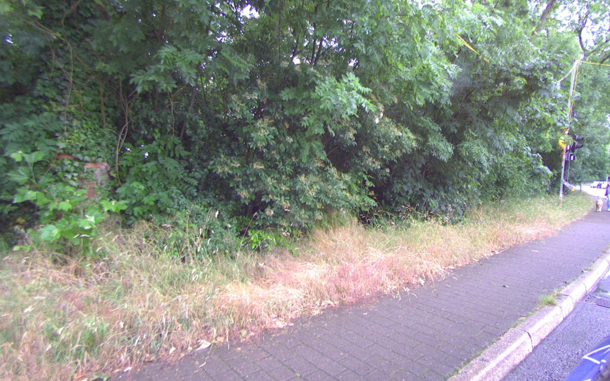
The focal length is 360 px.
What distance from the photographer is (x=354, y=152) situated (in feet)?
20.8

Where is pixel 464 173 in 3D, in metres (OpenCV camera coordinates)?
(3.68, -0.38, 8.35)

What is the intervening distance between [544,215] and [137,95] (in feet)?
33.1

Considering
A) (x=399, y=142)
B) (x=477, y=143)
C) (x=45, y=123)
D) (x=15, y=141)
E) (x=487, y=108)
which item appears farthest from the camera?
(x=487, y=108)

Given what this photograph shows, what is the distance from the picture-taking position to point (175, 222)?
429 centimetres

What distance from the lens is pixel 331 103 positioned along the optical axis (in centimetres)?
372

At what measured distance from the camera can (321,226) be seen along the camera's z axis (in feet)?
19.6

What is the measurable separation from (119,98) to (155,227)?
1629 mm

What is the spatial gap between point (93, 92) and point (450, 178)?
7.65 meters

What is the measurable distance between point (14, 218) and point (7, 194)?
0.55 metres

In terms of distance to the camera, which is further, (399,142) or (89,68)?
(399,142)

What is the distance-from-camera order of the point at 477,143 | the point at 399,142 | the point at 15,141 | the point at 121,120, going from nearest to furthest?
the point at 15,141
the point at 121,120
the point at 399,142
the point at 477,143

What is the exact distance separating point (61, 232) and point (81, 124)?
144 cm

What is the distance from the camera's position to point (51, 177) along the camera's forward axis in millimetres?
3785

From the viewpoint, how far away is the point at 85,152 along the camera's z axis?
154 inches

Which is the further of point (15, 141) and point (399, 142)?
point (399, 142)

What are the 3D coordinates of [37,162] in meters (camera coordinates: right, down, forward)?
(-2.83, -0.29, 3.82)

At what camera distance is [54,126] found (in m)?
3.66

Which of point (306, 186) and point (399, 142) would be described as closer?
point (306, 186)

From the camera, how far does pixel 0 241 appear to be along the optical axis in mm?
3621

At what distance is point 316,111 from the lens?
385cm

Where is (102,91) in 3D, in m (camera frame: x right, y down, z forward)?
(-2.29, -1.08, 4.06)

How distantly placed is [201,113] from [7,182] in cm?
210
